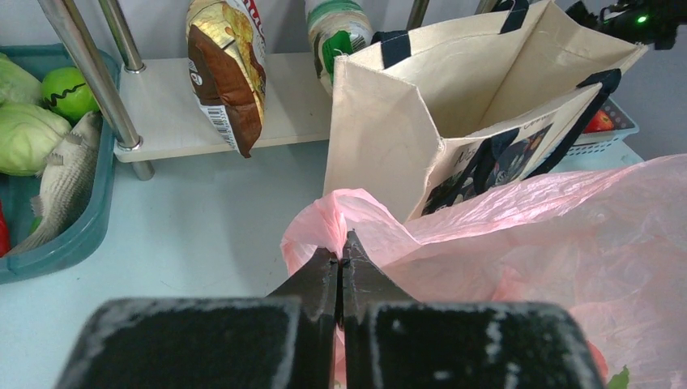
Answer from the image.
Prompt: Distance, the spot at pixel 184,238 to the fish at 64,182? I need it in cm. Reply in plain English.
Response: The real-world distance between the spot at pixel 184,238 and the fish at 64,182 is approximately 15.1 centimeters.

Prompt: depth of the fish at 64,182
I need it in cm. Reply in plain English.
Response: The z-distance from the camera to the fish at 64,182 is 41.4 centimeters.

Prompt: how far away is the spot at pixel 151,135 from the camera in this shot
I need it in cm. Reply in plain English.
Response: The distance from the camera to the spot at pixel 151,135 is 46.6 centimeters.

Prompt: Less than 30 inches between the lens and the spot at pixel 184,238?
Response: yep

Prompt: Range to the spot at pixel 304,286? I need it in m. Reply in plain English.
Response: The spot at pixel 304,286 lies at roughly 0.088 meters from the camera.

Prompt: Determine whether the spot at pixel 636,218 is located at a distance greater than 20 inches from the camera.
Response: nope

